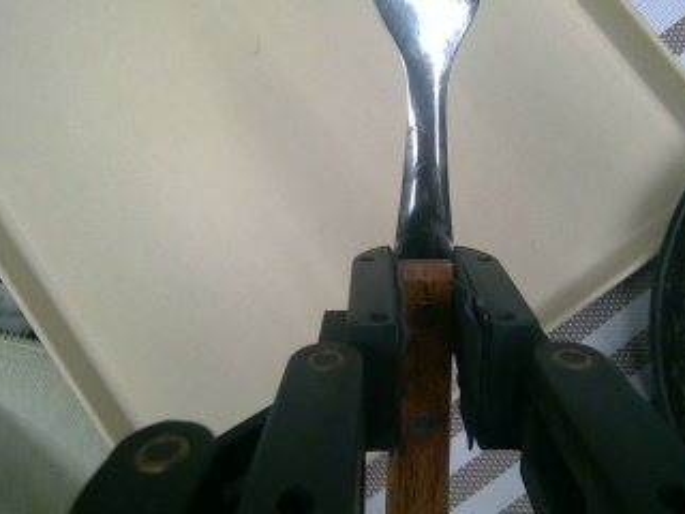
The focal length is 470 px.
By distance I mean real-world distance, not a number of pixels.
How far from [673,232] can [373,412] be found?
0.141 metres

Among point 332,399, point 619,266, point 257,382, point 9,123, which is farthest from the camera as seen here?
point 9,123

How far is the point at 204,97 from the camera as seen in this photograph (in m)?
0.210

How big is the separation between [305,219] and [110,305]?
9.3cm

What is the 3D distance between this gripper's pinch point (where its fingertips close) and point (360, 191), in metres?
0.093

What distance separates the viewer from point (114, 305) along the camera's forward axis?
210mm

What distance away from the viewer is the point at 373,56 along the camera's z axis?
199 mm

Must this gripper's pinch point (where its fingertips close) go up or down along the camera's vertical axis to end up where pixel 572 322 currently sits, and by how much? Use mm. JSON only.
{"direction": "down", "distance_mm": 20}

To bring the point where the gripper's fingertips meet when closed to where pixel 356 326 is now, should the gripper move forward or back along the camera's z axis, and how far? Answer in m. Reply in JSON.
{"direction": "back", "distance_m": 0.037}

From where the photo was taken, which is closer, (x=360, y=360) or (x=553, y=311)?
(x=360, y=360)

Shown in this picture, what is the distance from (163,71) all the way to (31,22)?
2.68 inches

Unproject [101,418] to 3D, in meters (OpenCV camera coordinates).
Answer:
(-0.099, 0.067, 0.201)

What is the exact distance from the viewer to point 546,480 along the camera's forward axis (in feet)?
0.215

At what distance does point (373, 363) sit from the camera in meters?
0.075

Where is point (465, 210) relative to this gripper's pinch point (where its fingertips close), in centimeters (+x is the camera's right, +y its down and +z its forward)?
(3.3, -2.6, 7.8)

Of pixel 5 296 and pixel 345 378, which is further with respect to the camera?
pixel 5 296

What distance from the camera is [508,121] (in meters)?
0.188

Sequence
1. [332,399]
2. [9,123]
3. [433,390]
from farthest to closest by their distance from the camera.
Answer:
[9,123], [433,390], [332,399]

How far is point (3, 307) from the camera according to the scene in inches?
8.77

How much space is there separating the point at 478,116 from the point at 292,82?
0.081 metres

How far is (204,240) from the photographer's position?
20.6 centimetres

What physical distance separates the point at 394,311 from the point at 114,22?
0.700 ft

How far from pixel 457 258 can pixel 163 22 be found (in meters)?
0.187

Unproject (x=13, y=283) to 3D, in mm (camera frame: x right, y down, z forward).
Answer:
(-136, 11, 206)

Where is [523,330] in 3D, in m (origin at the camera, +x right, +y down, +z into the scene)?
(0.029, 0.012, 0.072)

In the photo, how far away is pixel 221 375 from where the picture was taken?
0.202 meters
